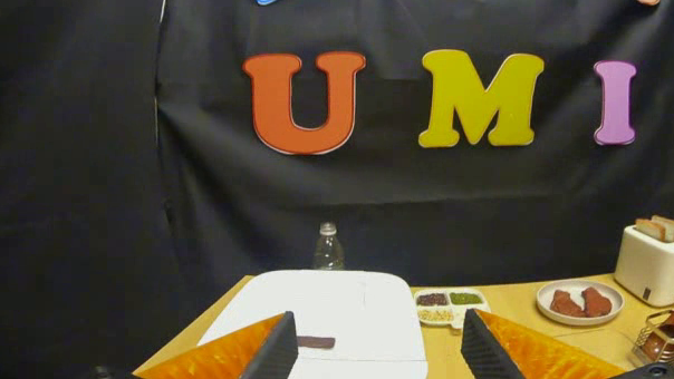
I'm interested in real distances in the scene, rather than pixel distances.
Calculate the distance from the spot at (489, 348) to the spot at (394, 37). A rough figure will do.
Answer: 89 centimetres
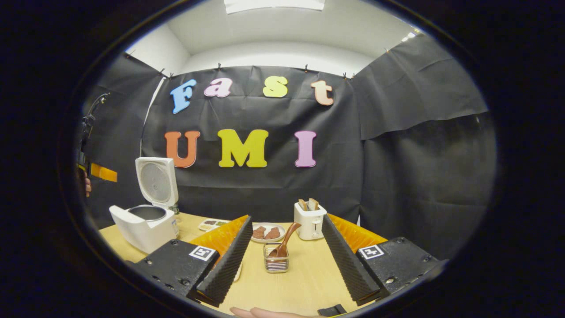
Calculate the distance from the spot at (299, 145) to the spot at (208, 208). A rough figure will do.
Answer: 87 centimetres
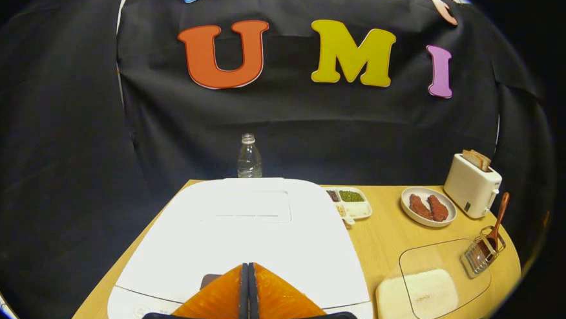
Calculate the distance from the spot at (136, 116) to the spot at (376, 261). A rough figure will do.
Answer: 94 centimetres
